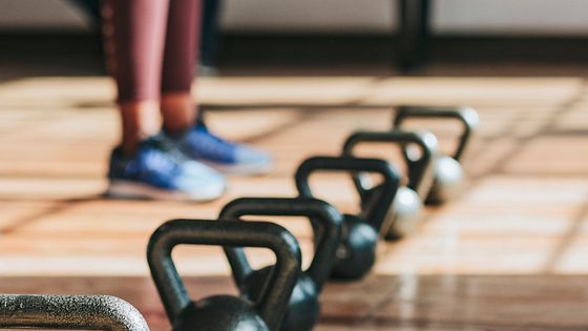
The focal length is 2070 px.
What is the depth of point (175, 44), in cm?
364.0
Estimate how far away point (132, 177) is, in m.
3.46
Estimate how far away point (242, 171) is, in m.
3.79
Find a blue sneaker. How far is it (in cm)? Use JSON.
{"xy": [162, 174], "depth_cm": 343.0}
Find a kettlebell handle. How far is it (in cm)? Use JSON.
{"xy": [54, 319], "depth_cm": 192.9}
